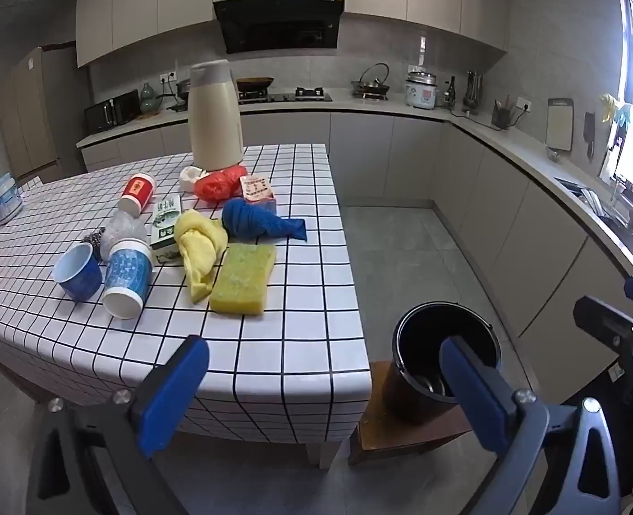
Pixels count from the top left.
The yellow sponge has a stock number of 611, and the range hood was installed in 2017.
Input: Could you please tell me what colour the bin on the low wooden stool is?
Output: The bin is black.
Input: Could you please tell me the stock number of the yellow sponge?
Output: The stock number of the yellow sponge is 611.
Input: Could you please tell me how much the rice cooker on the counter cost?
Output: I'm afraid I can't tell its price from the photo.
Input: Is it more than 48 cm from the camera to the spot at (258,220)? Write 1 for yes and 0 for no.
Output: 0
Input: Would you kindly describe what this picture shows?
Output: It shows a kitchen with grey cabinets and a table covered in a checked cloth, holding cups, crumpled cloths, a sponge and a tall container, with gripper arms visible in the foreground.
